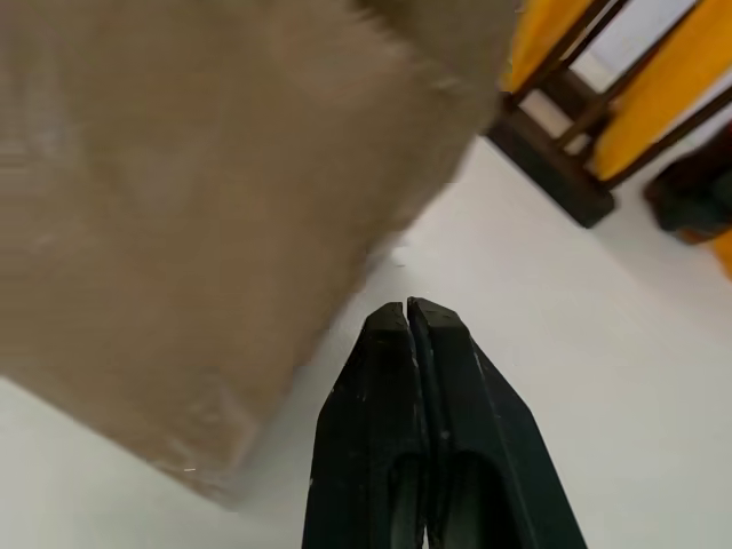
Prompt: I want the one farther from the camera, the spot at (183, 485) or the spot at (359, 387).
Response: the spot at (183, 485)

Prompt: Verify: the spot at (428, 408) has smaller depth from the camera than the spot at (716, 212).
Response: yes

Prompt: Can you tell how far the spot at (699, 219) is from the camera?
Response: 308 mm

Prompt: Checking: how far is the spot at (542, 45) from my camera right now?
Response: 257 mm

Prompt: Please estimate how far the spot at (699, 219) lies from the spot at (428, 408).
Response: 336 mm

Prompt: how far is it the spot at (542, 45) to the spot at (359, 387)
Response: 263 mm

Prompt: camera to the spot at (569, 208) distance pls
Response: 292 mm

